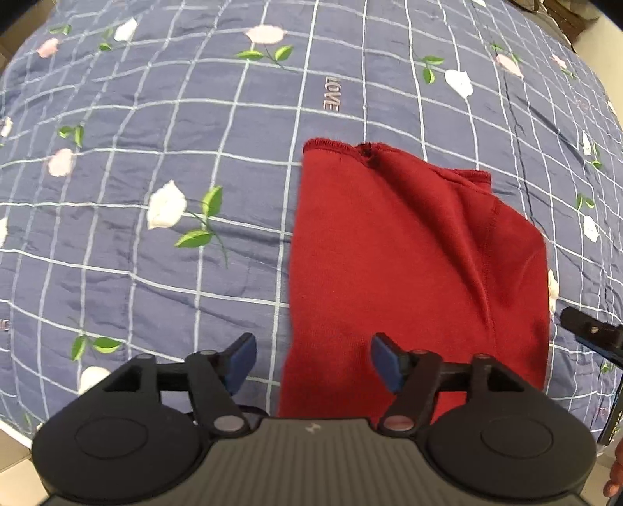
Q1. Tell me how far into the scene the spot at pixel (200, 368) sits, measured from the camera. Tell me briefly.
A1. The spot at pixel (200, 368) has a depth from the camera of 8.6 cm.

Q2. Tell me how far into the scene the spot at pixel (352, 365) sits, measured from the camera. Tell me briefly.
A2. The spot at pixel (352, 365) has a depth from the camera of 19.7 cm.

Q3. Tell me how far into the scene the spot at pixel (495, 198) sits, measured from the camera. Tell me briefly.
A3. The spot at pixel (495, 198) has a depth from the camera of 20.2 cm.

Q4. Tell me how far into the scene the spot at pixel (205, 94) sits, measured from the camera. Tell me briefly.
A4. The spot at pixel (205, 94) has a depth from the camera of 26.8 cm.

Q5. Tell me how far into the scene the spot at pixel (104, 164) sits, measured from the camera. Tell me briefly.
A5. The spot at pixel (104, 164) has a depth from the camera of 25.0 cm.

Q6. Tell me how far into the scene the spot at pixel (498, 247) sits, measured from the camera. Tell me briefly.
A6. The spot at pixel (498, 247) has a depth from the camera of 20.7 cm.

